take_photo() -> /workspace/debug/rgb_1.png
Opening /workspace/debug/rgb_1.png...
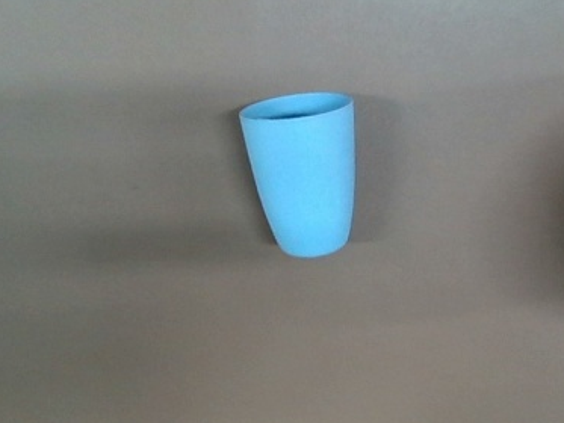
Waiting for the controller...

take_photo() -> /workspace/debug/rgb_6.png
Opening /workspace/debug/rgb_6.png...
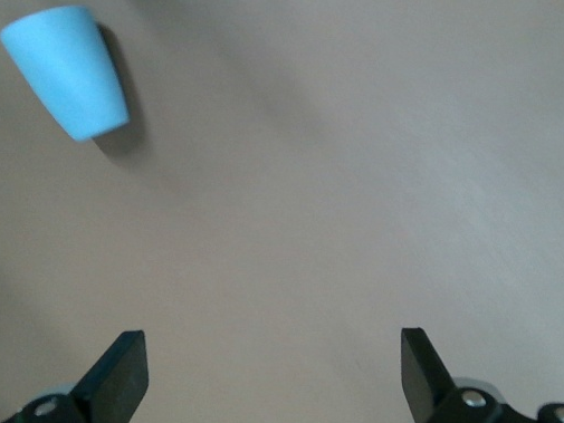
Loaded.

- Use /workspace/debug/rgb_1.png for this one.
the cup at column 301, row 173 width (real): 7.1 cm
